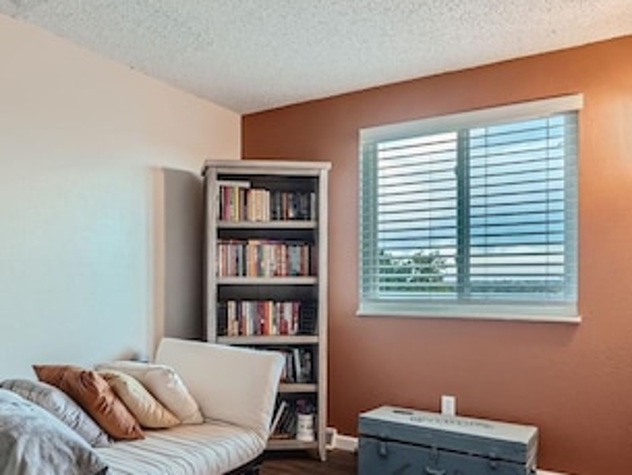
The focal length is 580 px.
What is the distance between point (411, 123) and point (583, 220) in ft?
3.74

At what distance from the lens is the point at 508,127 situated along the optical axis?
3668mm

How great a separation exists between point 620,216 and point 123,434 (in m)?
2.78

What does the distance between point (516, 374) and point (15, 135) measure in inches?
119

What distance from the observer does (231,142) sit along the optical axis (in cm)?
439

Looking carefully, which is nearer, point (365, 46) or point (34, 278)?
point (34, 278)

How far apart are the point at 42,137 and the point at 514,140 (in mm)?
2673

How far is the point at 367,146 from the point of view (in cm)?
406

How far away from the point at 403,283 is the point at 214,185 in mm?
1386

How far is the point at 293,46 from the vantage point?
322 cm

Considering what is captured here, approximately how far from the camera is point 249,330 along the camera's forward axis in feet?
12.4

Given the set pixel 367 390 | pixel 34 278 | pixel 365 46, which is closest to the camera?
pixel 34 278

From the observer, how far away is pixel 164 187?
3669 mm

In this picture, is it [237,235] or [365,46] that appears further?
[237,235]

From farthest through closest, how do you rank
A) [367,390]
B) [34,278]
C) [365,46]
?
[367,390], [365,46], [34,278]

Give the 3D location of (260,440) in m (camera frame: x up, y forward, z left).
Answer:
(-1.02, 2.86, 0.30)

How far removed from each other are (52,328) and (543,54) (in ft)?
10.2

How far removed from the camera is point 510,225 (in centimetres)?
364

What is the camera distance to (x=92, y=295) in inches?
120

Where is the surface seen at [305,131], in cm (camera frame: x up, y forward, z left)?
(76, 425, 11)

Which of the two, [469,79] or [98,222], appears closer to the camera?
[98,222]

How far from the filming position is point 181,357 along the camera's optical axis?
3.17 m

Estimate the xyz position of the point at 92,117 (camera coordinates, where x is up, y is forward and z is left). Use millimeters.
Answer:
(683, 3112, 1277)
